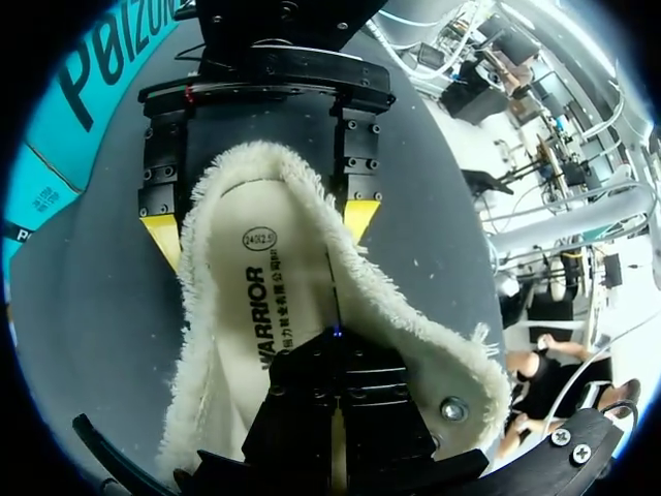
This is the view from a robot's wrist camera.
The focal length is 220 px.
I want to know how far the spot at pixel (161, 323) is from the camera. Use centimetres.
9.5 centimetres
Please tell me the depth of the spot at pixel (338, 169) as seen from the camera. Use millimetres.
115 millimetres
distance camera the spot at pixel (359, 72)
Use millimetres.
83 millimetres
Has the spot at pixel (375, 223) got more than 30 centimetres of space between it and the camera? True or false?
False
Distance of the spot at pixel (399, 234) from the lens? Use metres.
0.161 metres
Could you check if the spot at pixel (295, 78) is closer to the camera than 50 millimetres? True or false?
False
